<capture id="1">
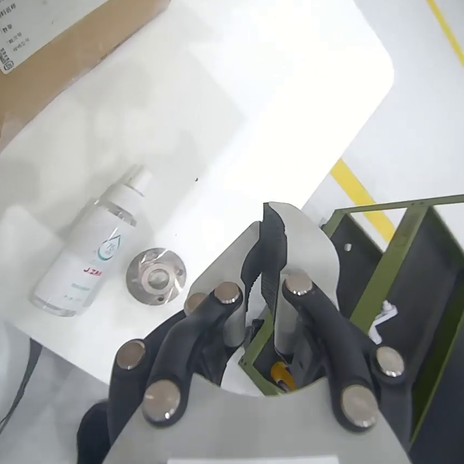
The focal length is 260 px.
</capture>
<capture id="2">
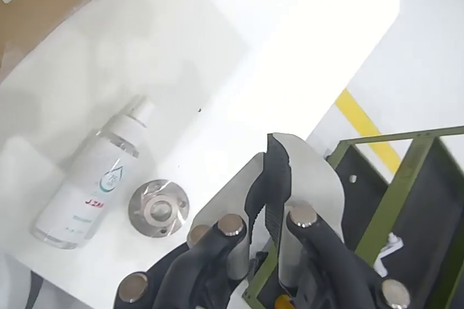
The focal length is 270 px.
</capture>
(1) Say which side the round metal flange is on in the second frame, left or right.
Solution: Left.
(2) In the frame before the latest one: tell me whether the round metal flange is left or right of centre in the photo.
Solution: Left.
